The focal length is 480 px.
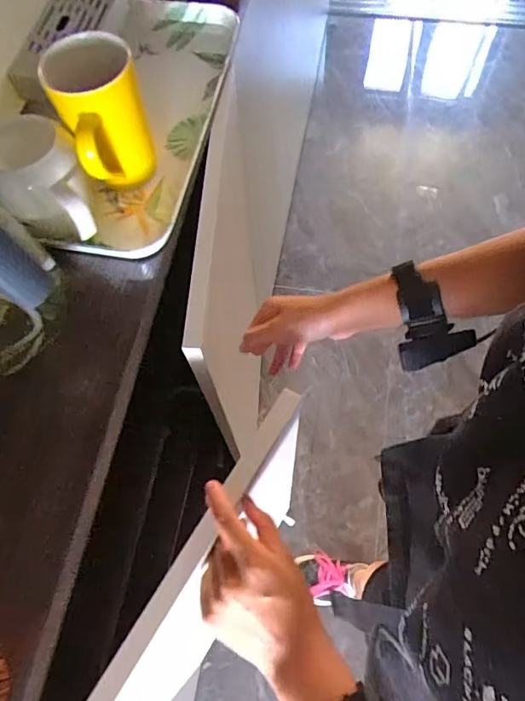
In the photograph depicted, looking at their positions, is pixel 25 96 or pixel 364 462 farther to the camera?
pixel 364 462

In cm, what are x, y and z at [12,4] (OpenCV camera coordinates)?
(-33.8, -46.6, 64.4)

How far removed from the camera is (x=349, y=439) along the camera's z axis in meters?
1.392

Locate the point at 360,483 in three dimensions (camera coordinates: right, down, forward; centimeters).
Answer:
(28.0, 37.9, 135.7)

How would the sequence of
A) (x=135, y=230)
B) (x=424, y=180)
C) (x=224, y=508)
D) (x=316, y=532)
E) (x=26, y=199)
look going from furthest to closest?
(x=424, y=180) > (x=316, y=532) > (x=135, y=230) > (x=26, y=199) > (x=224, y=508)

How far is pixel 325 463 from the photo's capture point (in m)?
1.366

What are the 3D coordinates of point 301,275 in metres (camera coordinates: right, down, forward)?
(0.124, -0.241, 1.524)

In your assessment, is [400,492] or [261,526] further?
[400,492]

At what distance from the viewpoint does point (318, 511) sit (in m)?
1.319

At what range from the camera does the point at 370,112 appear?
6.322 ft

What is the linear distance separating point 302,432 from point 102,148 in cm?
106.3

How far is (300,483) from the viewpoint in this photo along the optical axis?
134.2 cm

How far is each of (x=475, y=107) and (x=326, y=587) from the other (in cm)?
174.7

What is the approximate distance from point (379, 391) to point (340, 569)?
0.529 metres

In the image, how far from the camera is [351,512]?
1.326 metres

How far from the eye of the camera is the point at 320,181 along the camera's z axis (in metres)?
1.710

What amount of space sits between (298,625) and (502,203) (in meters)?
1.674

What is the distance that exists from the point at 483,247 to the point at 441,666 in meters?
0.313

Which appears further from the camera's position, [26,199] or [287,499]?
[287,499]

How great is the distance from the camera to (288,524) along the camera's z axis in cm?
129.0

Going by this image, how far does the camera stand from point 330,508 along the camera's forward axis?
1.326 meters

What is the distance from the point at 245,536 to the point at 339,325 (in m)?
0.214

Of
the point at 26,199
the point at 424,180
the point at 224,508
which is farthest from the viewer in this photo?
the point at 424,180
